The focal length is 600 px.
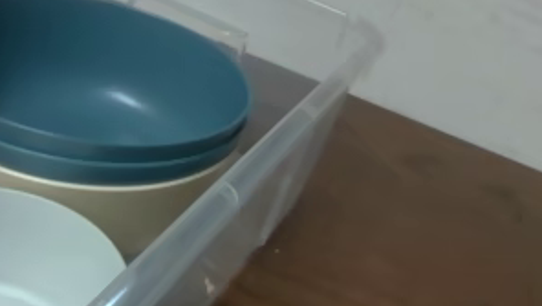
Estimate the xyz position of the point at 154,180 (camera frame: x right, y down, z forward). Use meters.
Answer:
(-0.053, 0.013, 0.284)

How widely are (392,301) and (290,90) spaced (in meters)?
0.162

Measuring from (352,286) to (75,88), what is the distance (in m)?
0.218

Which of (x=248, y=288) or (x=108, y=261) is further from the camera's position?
(x=248, y=288)

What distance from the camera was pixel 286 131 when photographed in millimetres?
244

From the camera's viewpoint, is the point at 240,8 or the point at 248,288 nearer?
the point at 248,288

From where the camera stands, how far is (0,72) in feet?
1.213

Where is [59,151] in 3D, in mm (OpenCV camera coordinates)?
(-89, -1, 265)

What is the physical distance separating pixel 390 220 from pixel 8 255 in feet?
0.894

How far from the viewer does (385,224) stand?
0.444 m

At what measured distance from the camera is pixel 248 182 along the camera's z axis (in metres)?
0.208

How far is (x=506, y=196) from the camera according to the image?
1.743ft

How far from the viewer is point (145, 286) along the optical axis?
167mm

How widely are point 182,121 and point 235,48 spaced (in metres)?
0.072

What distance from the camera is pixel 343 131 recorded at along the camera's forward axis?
559 mm

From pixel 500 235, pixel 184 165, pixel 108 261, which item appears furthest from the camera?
pixel 500 235

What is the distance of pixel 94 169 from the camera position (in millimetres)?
271

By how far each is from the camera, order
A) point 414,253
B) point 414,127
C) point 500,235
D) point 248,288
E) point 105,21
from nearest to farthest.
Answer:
point 248,288 < point 105,21 < point 414,253 < point 500,235 < point 414,127

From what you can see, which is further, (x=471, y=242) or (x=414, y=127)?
(x=414, y=127)

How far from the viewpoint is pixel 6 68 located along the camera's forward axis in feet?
1.219

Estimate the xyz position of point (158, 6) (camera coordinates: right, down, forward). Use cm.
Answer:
(-7.8, -10.4, 43.3)

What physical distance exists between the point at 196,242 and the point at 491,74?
1.543 feet

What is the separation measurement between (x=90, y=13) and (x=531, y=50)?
15.72 inches
